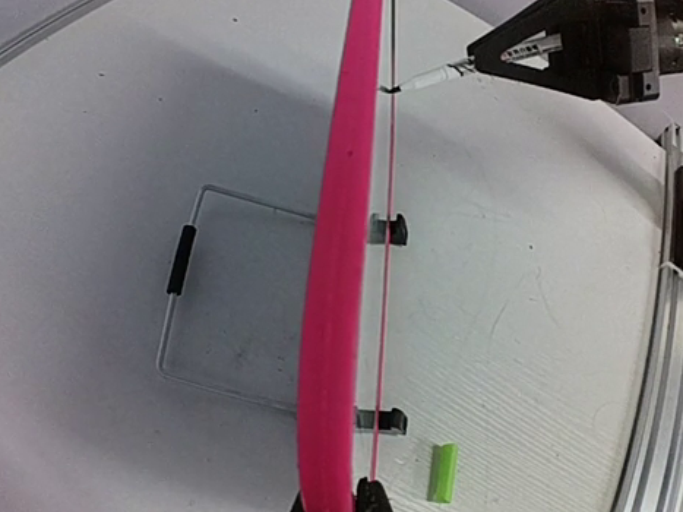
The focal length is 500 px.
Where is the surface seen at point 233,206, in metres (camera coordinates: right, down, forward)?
(-0.086, -0.039, 0.390)

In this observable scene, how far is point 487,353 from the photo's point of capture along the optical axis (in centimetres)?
38.2

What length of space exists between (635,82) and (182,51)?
0.419 meters

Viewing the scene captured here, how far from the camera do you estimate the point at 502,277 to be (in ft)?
1.390

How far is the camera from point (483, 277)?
0.418 meters

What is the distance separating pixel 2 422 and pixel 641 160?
2.471ft

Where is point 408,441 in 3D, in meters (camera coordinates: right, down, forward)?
(0.047, 0.130, 0.332)

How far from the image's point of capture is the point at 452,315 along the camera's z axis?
392 mm

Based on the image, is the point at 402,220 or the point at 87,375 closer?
the point at 87,375

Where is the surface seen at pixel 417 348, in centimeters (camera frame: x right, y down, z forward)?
(5.7, 7.0, 36.9)

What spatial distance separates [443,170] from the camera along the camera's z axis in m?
0.471

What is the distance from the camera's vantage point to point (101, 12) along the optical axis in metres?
0.473

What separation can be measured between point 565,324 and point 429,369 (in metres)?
0.148

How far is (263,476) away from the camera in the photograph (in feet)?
0.969

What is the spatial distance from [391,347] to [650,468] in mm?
265

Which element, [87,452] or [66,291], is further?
[66,291]

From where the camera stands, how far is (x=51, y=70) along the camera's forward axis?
16.28 inches

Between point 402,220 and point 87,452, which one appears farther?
point 402,220

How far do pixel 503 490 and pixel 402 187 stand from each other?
10.66 inches

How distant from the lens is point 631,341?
42.9 centimetres

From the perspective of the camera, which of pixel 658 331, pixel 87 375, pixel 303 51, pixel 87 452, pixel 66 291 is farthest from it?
pixel 303 51

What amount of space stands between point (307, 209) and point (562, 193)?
28.7cm

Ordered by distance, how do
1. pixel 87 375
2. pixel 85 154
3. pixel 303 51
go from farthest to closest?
pixel 303 51 → pixel 85 154 → pixel 87 375
